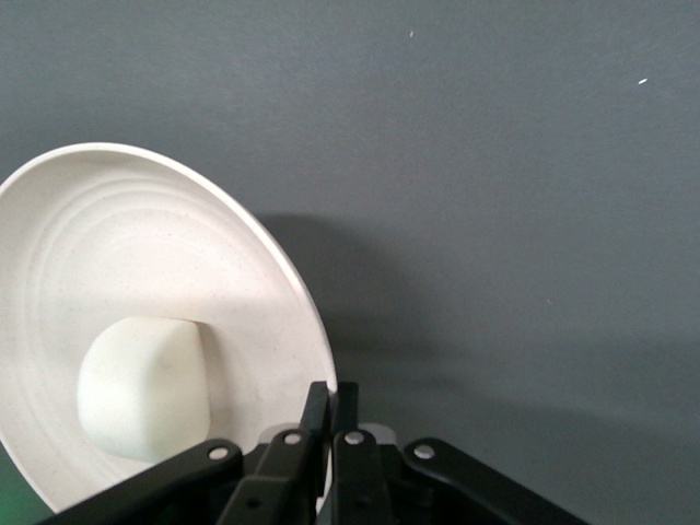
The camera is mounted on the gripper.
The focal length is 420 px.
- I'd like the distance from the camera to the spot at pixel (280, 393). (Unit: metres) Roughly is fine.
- 0.17 metres
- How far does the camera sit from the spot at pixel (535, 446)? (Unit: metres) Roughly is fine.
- 0.22 metres
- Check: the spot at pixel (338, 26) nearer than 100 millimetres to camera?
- No
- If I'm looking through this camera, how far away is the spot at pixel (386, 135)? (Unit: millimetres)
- 215 millimetres
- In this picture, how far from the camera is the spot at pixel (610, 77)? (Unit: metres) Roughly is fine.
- 0.19 metres
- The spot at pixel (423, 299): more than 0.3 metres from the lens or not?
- No
